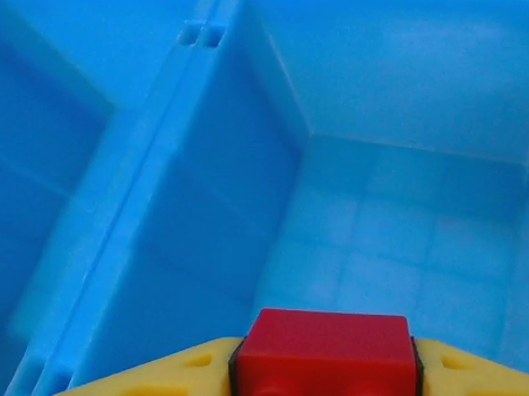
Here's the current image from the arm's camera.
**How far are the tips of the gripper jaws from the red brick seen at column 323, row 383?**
0.7 in

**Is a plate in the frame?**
No

